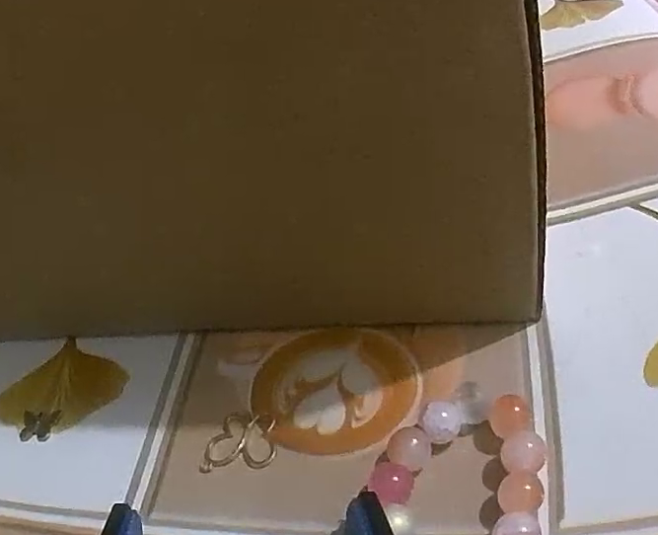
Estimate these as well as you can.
How far away from the viewer does point (560, 274) sit? Roughly is fine. Answer: ~16 centimeters
Need the closer of point (647, 52) and point (617, 489) to the camera. Answer: Point (617, 489)
Looking at this photo, is point (589, 107) farther from the camera than point (646, 288)? Answer: Yes
i need the depth for point (379, 384)
Roughly is fine. Answer: ~15 centimeters
Need depth of point (405, 302) from the camera. Roughly is fine. Answer: ~15 centimeters
Kindly provide the distance between point (589, 107) and point (379, 384). Roughly is fine. Answer: ~13 centimeters
